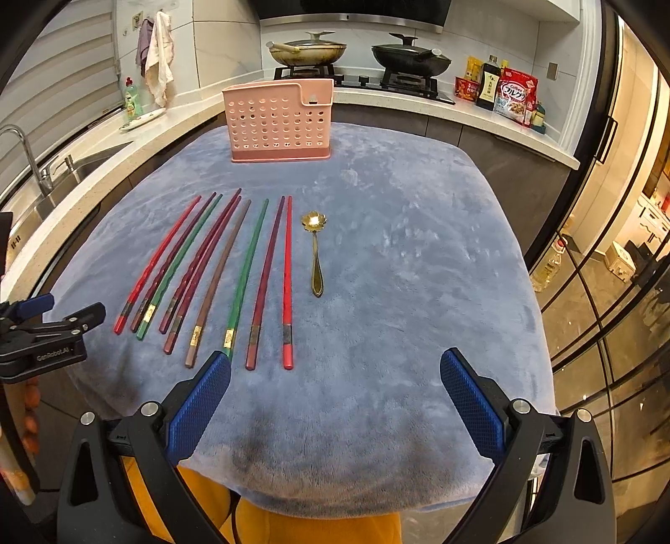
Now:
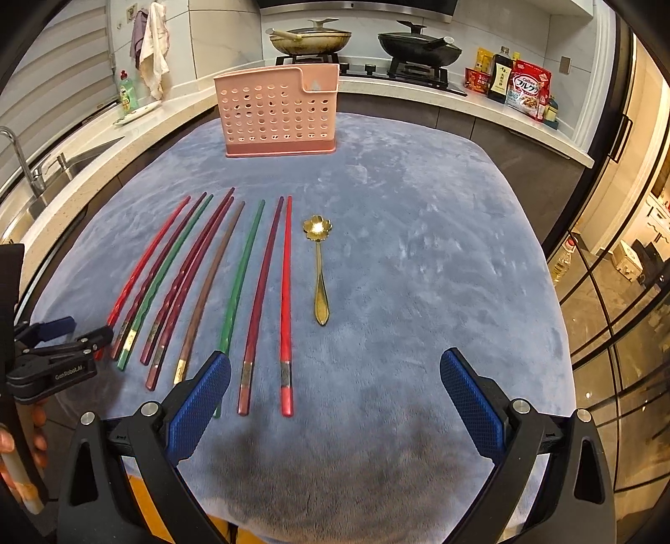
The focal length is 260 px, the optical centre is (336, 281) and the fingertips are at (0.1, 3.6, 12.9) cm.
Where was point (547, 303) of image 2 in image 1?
[520, 285]
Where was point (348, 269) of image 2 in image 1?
[339, 254]
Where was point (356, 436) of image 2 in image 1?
[346, 385]
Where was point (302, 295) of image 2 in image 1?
[301, 273]
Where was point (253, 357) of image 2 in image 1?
[259, 322]
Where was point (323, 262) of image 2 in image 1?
[318, 248]
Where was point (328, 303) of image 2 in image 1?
[323, 280]
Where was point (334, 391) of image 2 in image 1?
[328, 348]
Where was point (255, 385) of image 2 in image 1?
[261, 344]
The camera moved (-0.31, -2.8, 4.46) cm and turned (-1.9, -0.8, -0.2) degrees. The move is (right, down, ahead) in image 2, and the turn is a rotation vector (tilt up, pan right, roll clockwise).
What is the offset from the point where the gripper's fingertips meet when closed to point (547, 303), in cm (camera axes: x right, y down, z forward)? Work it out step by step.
In image 1: (520, 285)
Lens distortion: too large to triangulate
Depth ≈ 21.9 cm
Right of the camera ≈ 23.6 cm
Down from the camera ≈ 2.5 cm
From the fingertips = (right, down, depth) - fingertips = (23.6, 2.5, 21.9) - (0.1, 3.6, 12.9) = (23.5, -1.1, 9.0) cm
Between the fingers? no
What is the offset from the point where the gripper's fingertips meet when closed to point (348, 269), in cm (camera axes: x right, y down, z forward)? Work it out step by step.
In image 1: (339, 254)
Lens distortion: small
With the camera's turn undone = (339, 254) rotated by (1.9, 0.8, 0.2) degrees = (343, 245)
Parallax in y = 245 - 269 = -24 px
Pixels from centre = 245 - 281 = -36 px
Depth = (focal length * move down - pixels from centre * move ahead) / parallax = (260 * (-2.8) - (-36) * 4.46) / (-24) = (-728 - (-160.56)) / (-24) = -567.44 / (-24) = 23.6 cm
Right of the camera = (x - centre x) * depth / focal length = (348 - 336) * 23.6 / 260 = 1.1 cm
Down from the camera = (y - centre y) * depth / focal length = (269 - 281) * 23.6 / 260 = -1.1 cm
From the fingertips = (right, down, depth) - fingertips = (1.1, -1.1, 23.6) - (0.1, 3.6, 12.9) = (1.0, -4.7, 10.7) cm
Between the fingers? no
